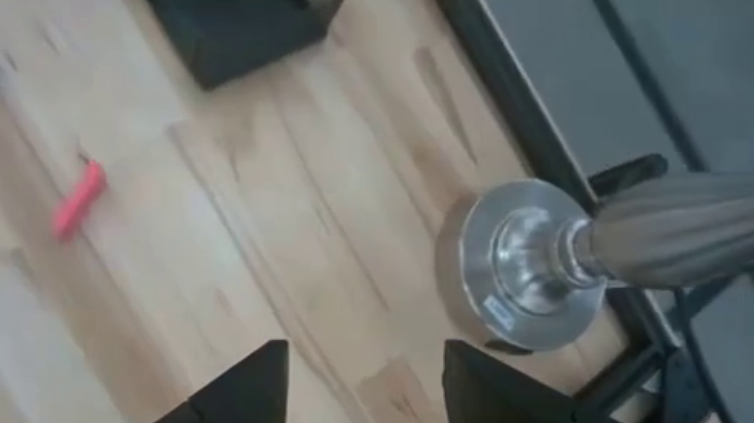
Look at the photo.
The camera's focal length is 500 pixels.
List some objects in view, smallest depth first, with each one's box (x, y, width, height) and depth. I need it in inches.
- red marker: [52, 160, 56, 80]; 11.3 in
- small black plastic part: [588, 154, 80, 48]; 16.5 in

